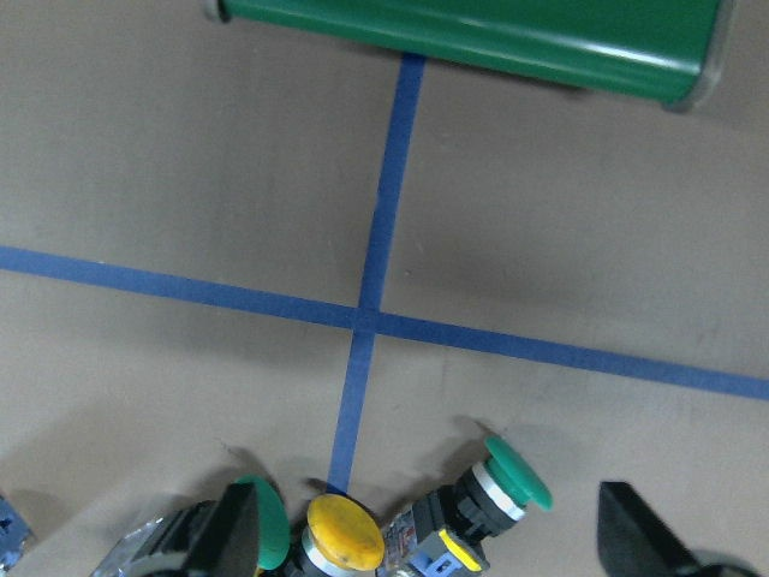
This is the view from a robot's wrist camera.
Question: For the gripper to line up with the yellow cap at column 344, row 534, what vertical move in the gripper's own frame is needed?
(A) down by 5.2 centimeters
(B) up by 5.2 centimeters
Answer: (A)

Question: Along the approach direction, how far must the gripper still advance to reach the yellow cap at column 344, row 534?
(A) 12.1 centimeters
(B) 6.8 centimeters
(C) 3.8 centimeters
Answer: (B)

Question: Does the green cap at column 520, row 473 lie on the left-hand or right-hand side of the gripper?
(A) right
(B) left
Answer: (A)

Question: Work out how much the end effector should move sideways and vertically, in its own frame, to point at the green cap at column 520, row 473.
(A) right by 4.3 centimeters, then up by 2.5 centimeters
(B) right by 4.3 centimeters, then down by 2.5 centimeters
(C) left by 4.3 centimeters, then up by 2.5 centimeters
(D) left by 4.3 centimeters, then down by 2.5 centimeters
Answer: (B)

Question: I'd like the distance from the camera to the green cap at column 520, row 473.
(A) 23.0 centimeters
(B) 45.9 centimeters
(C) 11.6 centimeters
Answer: (A)

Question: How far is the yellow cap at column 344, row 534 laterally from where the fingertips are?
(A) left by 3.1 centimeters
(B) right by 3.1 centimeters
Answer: (A)

